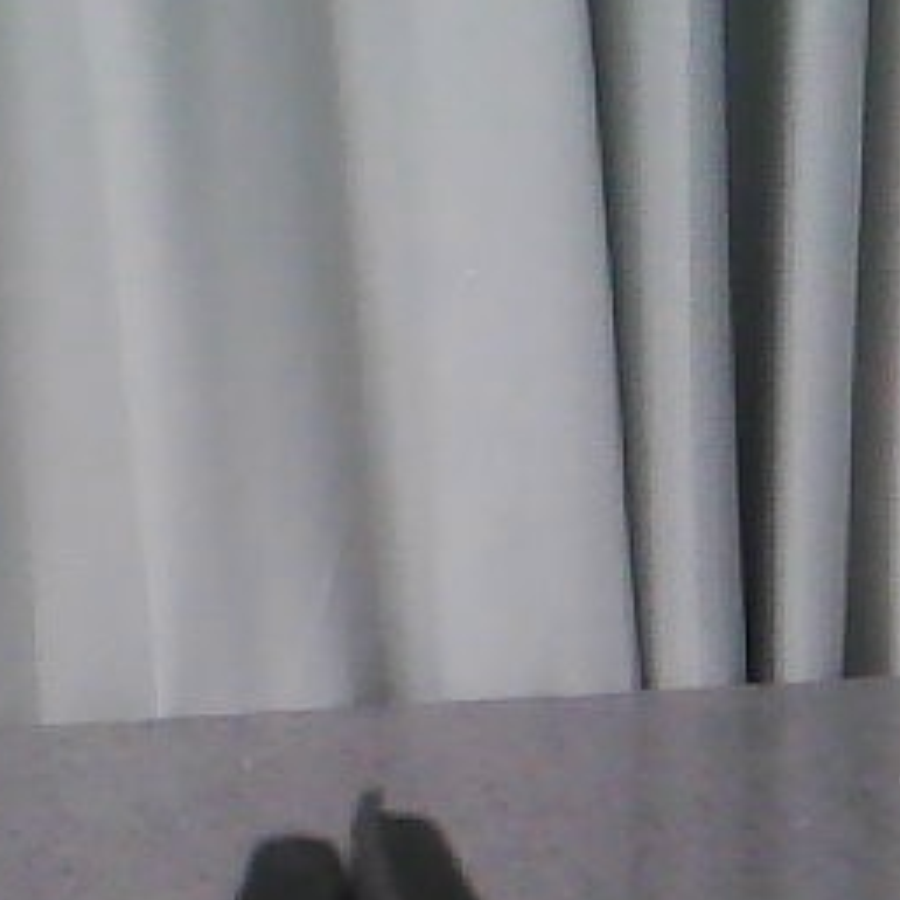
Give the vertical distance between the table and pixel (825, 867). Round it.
0 centimeters

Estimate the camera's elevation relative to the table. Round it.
29 centimeters

